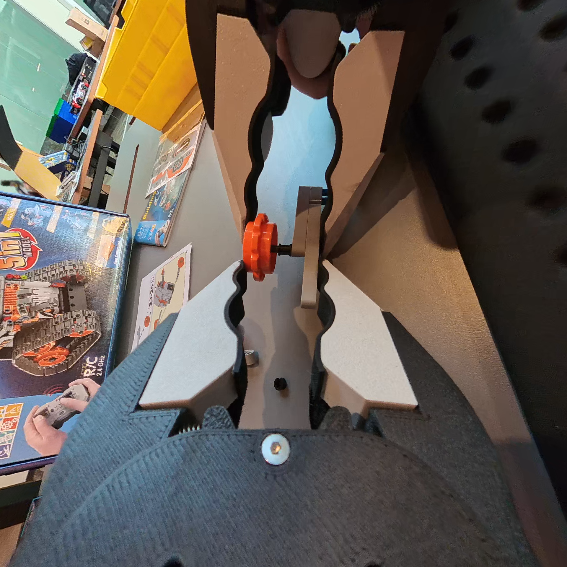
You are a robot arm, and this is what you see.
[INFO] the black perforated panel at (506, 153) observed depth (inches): 3.5
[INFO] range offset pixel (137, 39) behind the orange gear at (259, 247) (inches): 8.0
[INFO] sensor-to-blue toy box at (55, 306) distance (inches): 11.4
